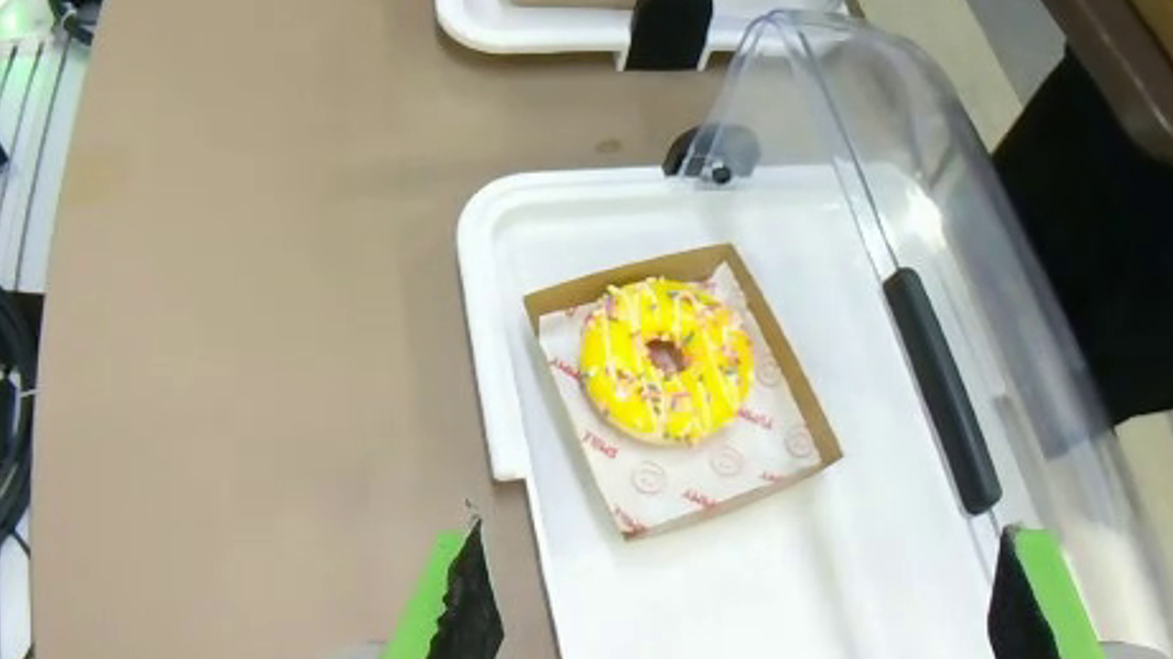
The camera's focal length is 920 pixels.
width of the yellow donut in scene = 3.6 inches
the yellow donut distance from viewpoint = 19.1 inches
